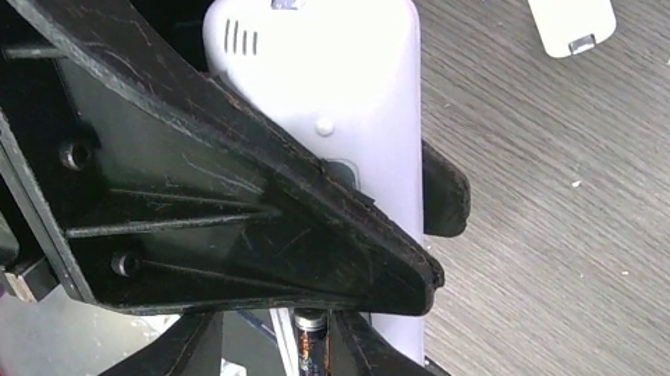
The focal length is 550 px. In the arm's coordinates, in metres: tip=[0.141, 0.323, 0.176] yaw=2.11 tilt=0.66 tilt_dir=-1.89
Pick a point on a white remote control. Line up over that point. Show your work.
White remote control: at (321, 52)
Going straight down, the gripper lands at: (419, 175)
Gap right in the picture ≈ 0.019 m (measured parallel to the ground, though from here the point appears left of the landing spot)
Gap up in the picture ≈ 0.068 m
Picture right, in the arm's axes = (cos(yaw), sin(yaw)) = (cos(2.11), sin(2.11)) = (-0.513, 0.858)
Picture up, in the arm's axes = (-sin(yaw), cos(yaw)) = (-0.858, -0.513)
Move = gap right × picture right + gap up × picture up = 0.019 × (-0.513, 0.858) + 0.068 × (-0.858, -0.513) = (-0.068, -0.019) m
New position = tip + move = (0.141, 0.323) + (-0.068, -0.019) = (0.073, 0.304) m
Length of the move = √((-0.068)² + (-0.019)²) = 0.071 m
Lined up already (within 0.02 m)? 0.071 ≥ 0.02, so no
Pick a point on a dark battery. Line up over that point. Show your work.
Dark battery: at (312, 323)
Going straight down, the gripper lands at: (419, 175)
Gap right in the picture ≈ 0.012 m (measured parallel to the ground, though from here the point appears left of the landing spot)
Gap up in the picture ≈ 0.000 m
Picture right, in the arm's axes = (cos(yaw), sin(yaw)) = (cos(2.11), sin(2.11)) = (-0.513, 0.858)
Picture up, in the arm's axes = (-sin(yaw), cos(yaw)) = (-0.858, -0.513)
Move = gap right × picture right + gap up × picture up = 0.012 × (-0.513, 0.858) + 0.000 × (-0.858, -0.513) = (-0.006, 0.010) m
New position = tip + move = (0.141, 0.323) + (-0.006, 0.010) = (0.135, 0.333) m
Length of the move = √((-0.006)² + 0.010²) = 0.012 m
Lined up already (within 0.02 m)? 0.012 < 0.02, so yes
